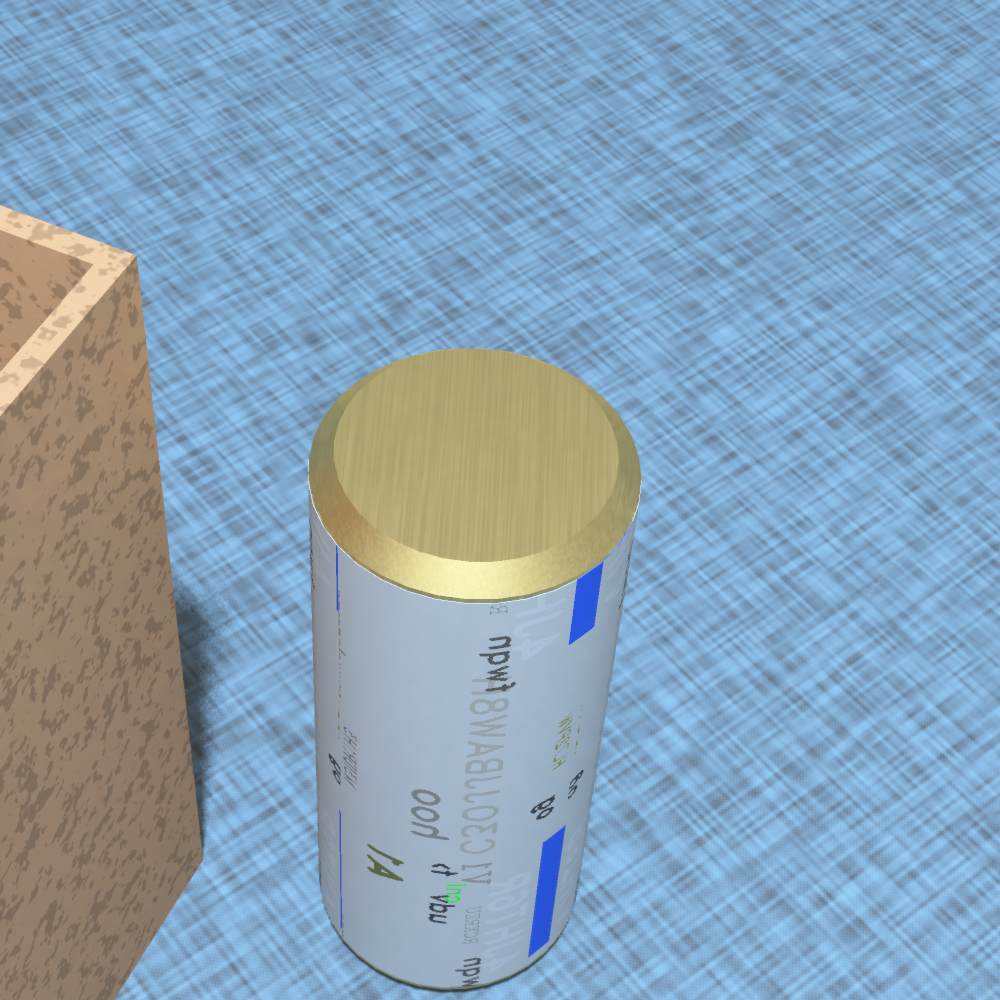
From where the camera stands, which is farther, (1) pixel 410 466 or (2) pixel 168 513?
(2) pixel 168 513

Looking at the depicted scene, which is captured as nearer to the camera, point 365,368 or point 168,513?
point 168,513

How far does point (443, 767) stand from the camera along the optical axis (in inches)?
13.79

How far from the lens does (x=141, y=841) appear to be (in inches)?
15.44

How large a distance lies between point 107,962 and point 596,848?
10.4cm

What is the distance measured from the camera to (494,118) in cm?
59.0

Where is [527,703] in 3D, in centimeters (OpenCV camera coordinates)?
(0.4, 3.3, 33.9)

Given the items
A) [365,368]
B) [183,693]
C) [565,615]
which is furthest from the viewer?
[365,368]

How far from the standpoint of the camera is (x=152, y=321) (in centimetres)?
53.1

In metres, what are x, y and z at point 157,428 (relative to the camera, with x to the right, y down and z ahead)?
(-0.083, -0.017, 0.508)

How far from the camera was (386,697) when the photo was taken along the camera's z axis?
0.340m

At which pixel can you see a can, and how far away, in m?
(463, 654), 0.325 m

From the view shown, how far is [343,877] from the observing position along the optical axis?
0.397 meters

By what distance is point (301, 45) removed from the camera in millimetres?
607

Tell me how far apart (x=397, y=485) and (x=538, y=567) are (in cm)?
2.6

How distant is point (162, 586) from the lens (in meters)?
0.357

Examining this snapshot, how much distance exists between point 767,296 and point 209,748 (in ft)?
0.648

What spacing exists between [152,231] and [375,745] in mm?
240
